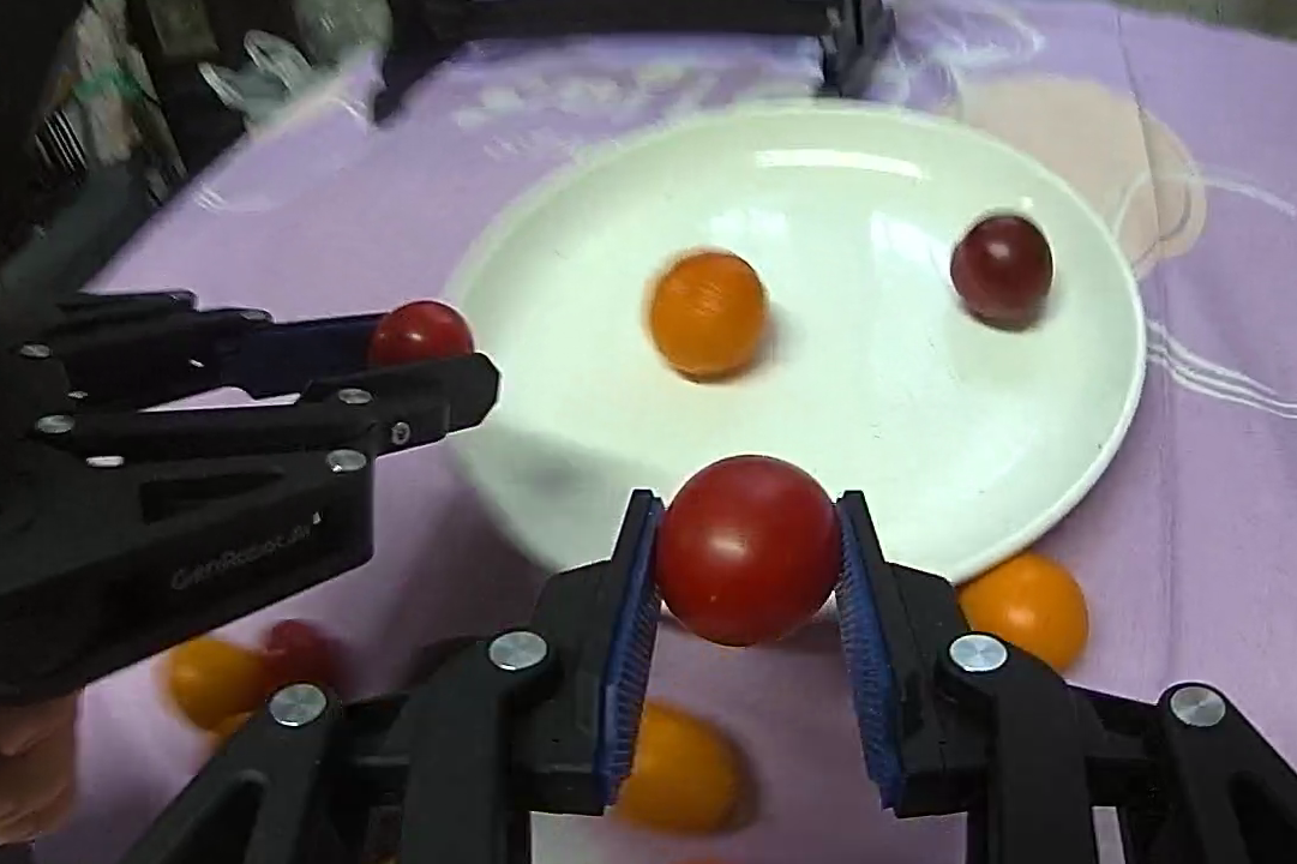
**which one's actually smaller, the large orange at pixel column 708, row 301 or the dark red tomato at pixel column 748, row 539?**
The dark red tomato

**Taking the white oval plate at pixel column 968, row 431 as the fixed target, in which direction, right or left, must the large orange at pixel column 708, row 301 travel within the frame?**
Right

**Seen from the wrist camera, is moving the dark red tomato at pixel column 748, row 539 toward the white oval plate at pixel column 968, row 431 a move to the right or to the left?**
Right

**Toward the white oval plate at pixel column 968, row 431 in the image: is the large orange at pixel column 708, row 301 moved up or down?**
Down

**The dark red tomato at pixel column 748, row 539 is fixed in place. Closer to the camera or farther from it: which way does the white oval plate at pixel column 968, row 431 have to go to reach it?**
Closer

